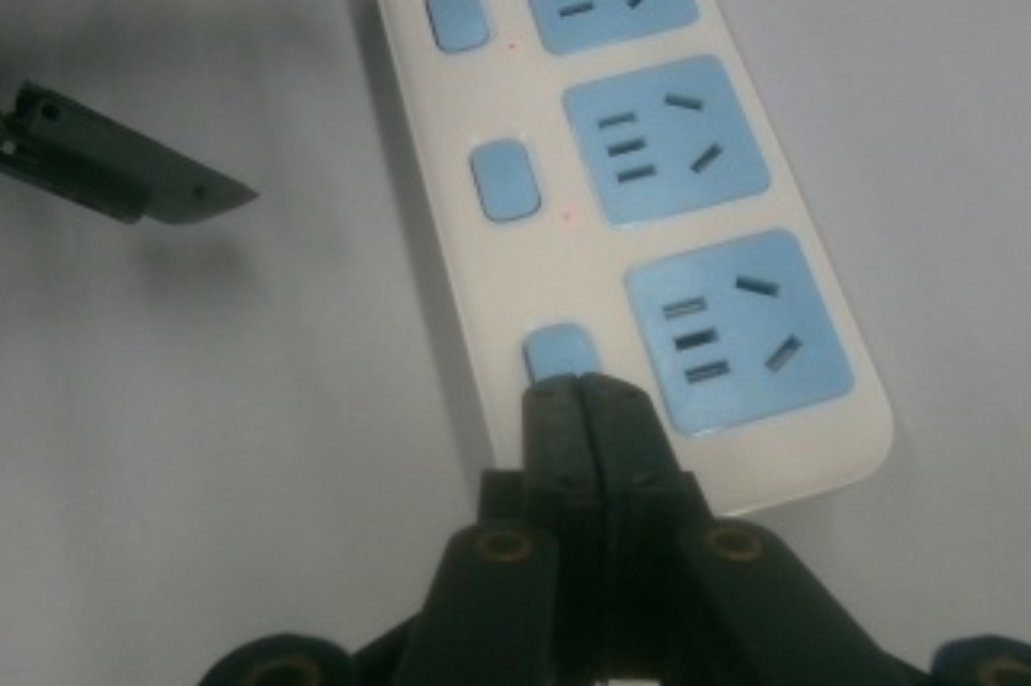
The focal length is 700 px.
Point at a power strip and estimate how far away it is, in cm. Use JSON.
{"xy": [638, 264], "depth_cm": 13.3}
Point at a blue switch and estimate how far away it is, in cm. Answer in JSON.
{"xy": [501, 168], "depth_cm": 14.0}
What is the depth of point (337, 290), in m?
0.166
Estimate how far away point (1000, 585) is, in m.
0.144
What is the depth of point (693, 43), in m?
0.146
